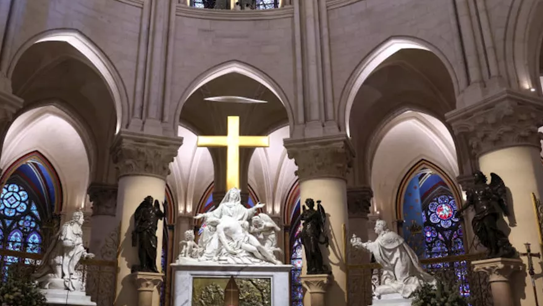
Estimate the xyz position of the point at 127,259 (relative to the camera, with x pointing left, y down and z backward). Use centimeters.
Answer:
(314, 233, -1256)

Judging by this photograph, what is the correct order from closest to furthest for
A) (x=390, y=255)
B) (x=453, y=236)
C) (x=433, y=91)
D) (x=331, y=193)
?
(x=390, y=255) → (x=331, y=193) → (x=433, y=91) → (x=453, y=236)

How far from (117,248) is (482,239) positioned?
24.2ft

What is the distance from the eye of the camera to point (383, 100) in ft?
61.3

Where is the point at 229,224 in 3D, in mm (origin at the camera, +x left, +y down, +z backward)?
(817, 1376, -11283)

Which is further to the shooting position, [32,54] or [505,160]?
[32,54]

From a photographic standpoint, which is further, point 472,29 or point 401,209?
point 401,209

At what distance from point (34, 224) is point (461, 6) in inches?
714

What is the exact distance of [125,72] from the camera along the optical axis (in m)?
14.1

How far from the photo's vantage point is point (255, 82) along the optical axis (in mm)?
18036

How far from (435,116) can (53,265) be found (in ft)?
41.3

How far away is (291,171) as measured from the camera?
77.7 feet

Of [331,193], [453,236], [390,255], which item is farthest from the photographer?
[453,236]

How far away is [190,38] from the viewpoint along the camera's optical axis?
49.2ft

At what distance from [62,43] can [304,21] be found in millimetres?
6290

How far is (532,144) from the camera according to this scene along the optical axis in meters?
11.0

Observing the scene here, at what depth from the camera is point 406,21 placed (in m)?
14.0

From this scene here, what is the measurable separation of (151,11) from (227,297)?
7.96 metres

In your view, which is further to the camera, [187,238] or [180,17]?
[180,17]

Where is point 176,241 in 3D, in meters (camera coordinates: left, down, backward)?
(3.54, 3.31, -21.71)

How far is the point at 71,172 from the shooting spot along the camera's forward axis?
2231 centimetres

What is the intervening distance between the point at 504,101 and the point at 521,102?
330 mm

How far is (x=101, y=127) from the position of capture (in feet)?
60.5
